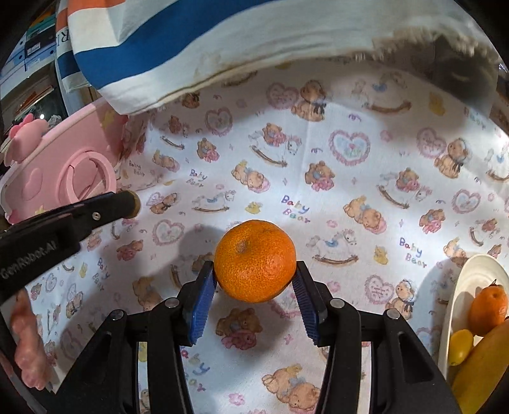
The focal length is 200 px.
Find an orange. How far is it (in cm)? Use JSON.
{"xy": [255, 260], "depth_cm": 9.7}
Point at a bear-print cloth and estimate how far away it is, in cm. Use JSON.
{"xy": [336, 151], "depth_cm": 15.2}
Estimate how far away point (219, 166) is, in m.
0.228
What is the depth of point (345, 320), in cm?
6.4
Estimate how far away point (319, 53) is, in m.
0.080
